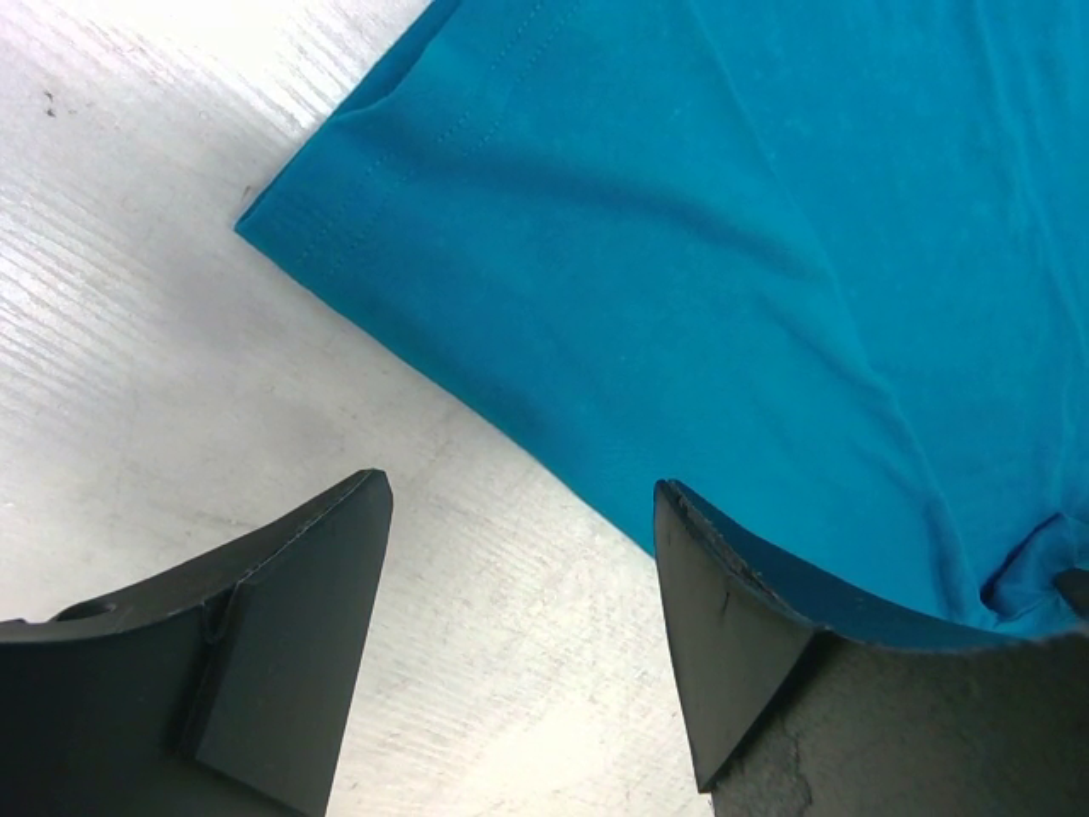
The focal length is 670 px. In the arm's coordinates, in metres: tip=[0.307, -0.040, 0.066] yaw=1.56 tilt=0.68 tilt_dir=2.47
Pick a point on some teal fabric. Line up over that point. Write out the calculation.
Teal fabric: pixel (754, 254)
Going straight down, the gripper lands at: (444, 416)
Error right in the picture: about 0.107 m
Error up in the picture: about 0.041 m
Picture right, in the arm's axes = (cos(yaw), sin(yaw)) = (cos(1.56), sin(1.56)) = (0.011, 1.000)
Picture up, in the arm's axes = (-sin(yaw), cos(yaw)) = (-1.000, 0.011)
Move = error right * picture right + error up * picture up = 0.107 * (0.011, 1.000) + 0.041 * (-1.000, 0.011) = (-0.040, 0.107) m
New position = tip + move = (0.307, -0.040) + (-0.040, 0.107) = (0.267, 0.067) m
Distance to move = sqrt((-0.040)^2 + 0.107^2) = 0.114 m
Already lined up (within 0.02 m)? 0.114 >= 0.02, so no
